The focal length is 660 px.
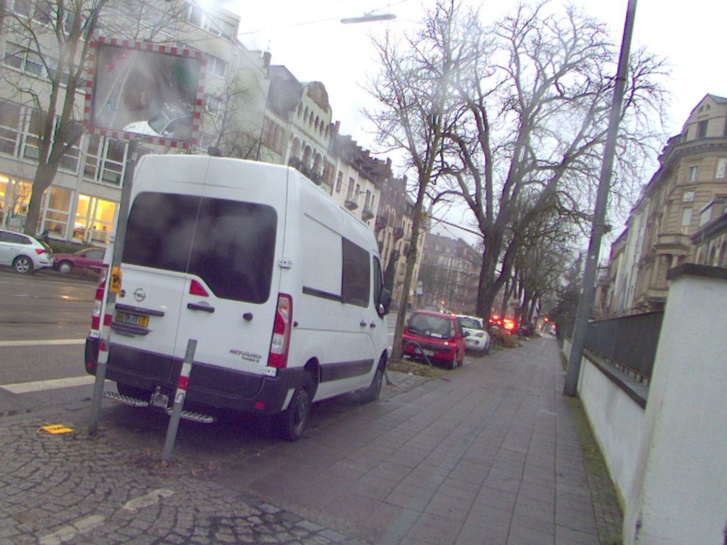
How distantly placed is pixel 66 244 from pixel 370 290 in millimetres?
32511

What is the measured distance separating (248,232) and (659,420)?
3.31 m

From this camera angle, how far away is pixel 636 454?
5.84 m

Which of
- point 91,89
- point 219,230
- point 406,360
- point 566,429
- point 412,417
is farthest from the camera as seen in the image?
point 406,360

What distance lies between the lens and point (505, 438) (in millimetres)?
8601

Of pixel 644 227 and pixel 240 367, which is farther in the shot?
pixel 644 227

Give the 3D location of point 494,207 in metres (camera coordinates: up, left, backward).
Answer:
(2.97, -6.11, -32.97)

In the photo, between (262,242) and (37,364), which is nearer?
(262,242)

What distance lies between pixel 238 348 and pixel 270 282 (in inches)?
24.6

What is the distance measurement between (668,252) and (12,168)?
1785 inches

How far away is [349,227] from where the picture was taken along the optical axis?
751cm

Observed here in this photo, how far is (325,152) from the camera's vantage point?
69.6 metres

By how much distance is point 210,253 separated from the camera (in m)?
5.67

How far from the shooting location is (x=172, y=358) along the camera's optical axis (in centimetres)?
558

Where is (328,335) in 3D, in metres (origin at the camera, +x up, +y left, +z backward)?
(-0.62, 0.37, -6.75)

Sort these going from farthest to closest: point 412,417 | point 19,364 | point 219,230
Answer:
point 412,417 → point 19,364 → point 219,230

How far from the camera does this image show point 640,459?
5569 millimetres

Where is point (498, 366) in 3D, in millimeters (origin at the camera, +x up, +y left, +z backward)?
(-2877, -4159, -21750)

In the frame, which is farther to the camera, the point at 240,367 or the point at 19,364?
the point at 19,364

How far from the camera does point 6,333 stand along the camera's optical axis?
9.00m

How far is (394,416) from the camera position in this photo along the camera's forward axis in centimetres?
878

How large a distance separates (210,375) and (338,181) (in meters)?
73.6

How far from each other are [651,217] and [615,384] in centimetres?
6489
